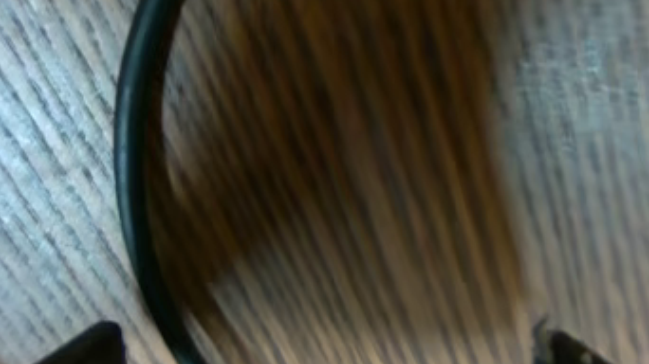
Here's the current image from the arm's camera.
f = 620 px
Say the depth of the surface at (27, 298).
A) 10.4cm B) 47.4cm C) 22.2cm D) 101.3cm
A) 10.4cm

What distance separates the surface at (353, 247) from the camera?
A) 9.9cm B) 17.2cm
A) 9.9cm

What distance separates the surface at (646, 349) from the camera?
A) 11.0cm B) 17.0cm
A) 11.0cm

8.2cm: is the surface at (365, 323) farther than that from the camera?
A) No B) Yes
B) Yes

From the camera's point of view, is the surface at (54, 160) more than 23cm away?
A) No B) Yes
A) No

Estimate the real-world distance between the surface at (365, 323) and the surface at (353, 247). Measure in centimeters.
1.6cm

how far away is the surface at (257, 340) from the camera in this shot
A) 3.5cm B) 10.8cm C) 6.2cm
B) 10.8cm

